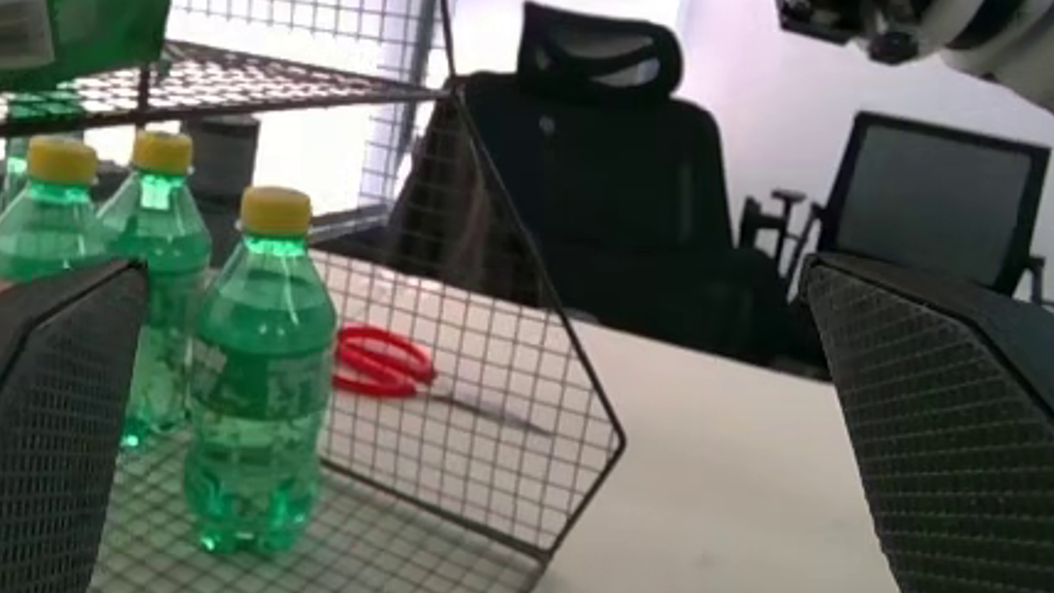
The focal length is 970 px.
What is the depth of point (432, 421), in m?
0.581
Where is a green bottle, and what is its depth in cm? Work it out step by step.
Pixel: (269, 318)
Opposite edges: (247, 548), (277, 190)
Size in the image = sqrt((277 - 247)**2 + (548 - 190)**2) = 359 px
Real size ~ 15.6 cm
Distance = focal length * real size / size in the image = 970 * 15.6 / 359 = 42.2 cm
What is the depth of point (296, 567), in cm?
41.8
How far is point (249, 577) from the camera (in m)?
0.408
